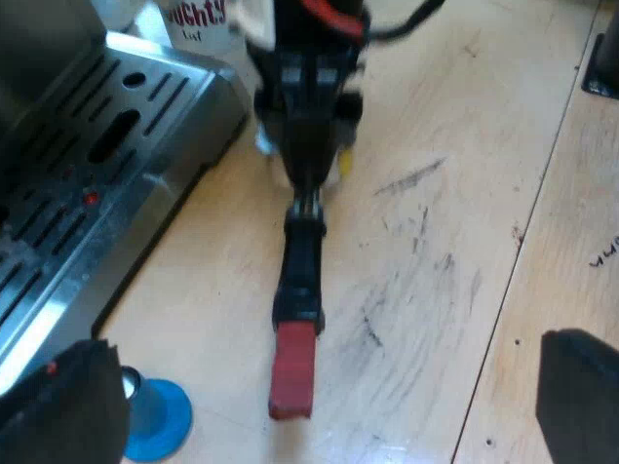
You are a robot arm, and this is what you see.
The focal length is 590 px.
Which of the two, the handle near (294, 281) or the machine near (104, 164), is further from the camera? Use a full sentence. Comparing how far the handle near (294, 281) and the machine near (104, 164) are from the camera, the farther is the machine.
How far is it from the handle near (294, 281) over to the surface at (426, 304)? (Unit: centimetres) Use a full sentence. The direct distance between the handle near (294, 281) and the surface at (426, 304) works out to 13.3 cm.
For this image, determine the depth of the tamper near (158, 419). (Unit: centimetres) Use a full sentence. From the lens, the tamper near (158, 419) is about 34.5 cm away.
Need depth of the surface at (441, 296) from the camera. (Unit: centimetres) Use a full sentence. The estimated depth of the surface at (441, 296) from the camera is 40.8 cm.
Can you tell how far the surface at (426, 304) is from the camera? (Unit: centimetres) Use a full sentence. Relative to the camera, the surface at (426, 304) sits at a depth of 40.6 cm.
